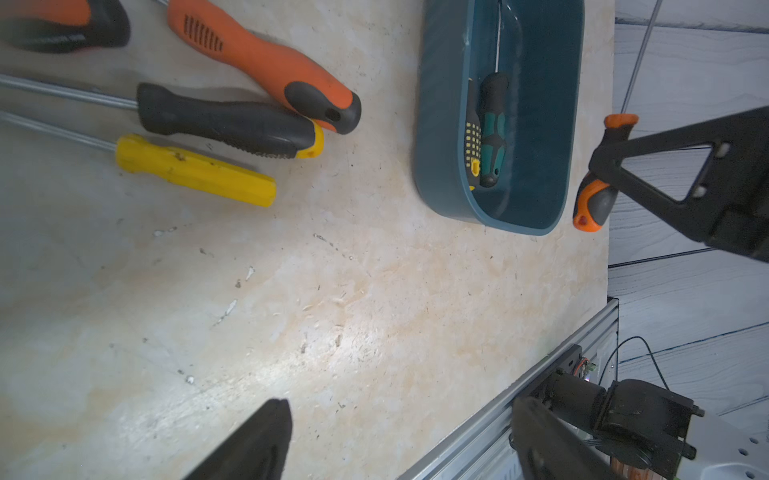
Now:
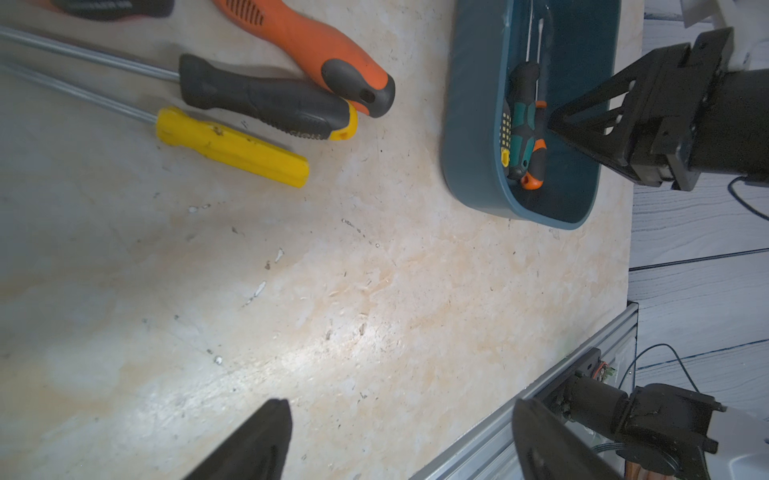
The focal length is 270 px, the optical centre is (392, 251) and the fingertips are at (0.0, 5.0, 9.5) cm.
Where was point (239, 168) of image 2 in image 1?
[204, 191]
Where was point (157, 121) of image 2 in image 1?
[117, 149]
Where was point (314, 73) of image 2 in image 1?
[278, 95]
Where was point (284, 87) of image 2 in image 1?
[247, 110]
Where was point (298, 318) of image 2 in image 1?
[272, 334]
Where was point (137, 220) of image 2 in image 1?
[101, 246]
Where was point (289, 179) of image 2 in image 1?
[256, 200]
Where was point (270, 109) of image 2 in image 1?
[232, 133]
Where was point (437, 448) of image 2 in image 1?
[419, 452]
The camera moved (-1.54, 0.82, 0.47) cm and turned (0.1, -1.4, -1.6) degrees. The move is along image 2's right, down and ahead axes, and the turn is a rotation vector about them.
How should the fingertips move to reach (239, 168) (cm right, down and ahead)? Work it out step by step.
Match in image 1: (204, 191)
Lens distortion: small
Without the rotation = (204, 191) rotated by (-0.1, 1.4, 1.6) degrees = (215, 187)
Parallax in x = 215 - 239 = -24 px
Pixels from centre = 215 - 392 = -177 px
Depth = (focal length * move right - pixels from centre * move ahead) / parallax = (270 * (-1.54) - (-177) * 0.47) / (-24) = (-415.8 - (-83.19)) / (-24) = -332.61 / (-24) = 13.9 cm
Right of the camera ~ -7.9 cm
Down from the camera ~ -4.0 cm
From the fingertips = (right, down, depth) - fingertips = (-7.9, -4.0, 13.9) - (0.0, 5.0, 9.5) = (-7.9, -9.0, 4.4) cm
Is that point where the fingertips would close? no
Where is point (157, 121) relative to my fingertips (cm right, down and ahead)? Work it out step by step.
Match in image 1: (117, 149)
Lens distortion: small
Without the rotation = (117, 149) rotated by (-0.1, 1.4, 1.6) degrees = (133, 145)
Parallax in x = 133 - 157 = -24 px
Pixels from centre = 133 - 392 = -259 px
Depth = (focal length * move right - pixels from centre * move ahead) / parallax = (270 * (-1.54) - (-259) * 0.47) / (-24) = (-415.8 - (-121.73)) / (-24) = -294.07 / (-24) = 12.3 cm
Right of the camera ~ -10.7 cm
Down from the camera ~ -5.6 cm
From the fingertips = (right, down, depth) - fingertips = (-10.7, -5.6, 12.3) - (0.0, 5.0, 9.5) = (-10.7, -10.6, 2.8) cm
Is that point where the fingertips would close? no
